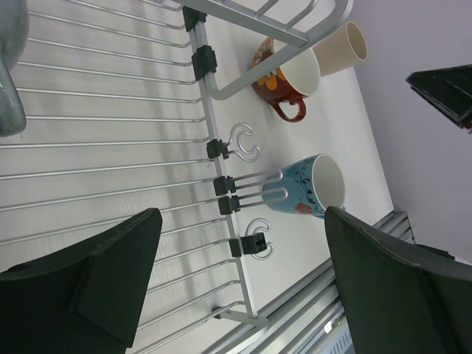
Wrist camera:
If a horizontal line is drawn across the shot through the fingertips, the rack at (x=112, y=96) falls above it.
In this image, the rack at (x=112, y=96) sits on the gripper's left.
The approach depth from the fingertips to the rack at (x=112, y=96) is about 19.0 cm.
